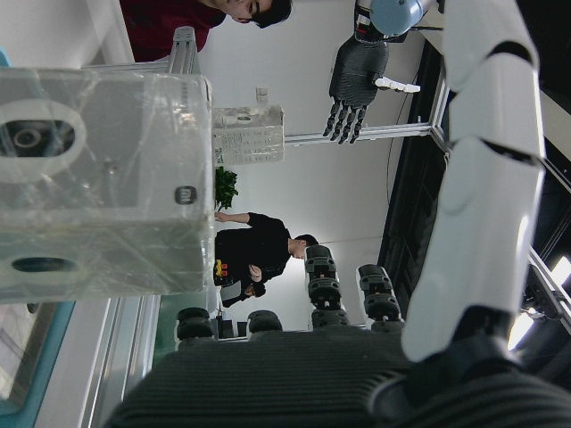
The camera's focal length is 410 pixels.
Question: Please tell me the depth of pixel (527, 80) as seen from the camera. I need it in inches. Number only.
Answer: 3.3

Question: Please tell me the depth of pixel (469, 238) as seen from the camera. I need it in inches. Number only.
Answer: 3.1

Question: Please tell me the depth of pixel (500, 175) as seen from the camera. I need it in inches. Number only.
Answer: 3.1

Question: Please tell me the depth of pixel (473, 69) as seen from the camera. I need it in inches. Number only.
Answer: 3.5

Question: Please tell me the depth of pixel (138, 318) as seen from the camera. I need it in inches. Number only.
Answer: 13.3

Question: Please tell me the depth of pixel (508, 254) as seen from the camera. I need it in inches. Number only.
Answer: 3.0

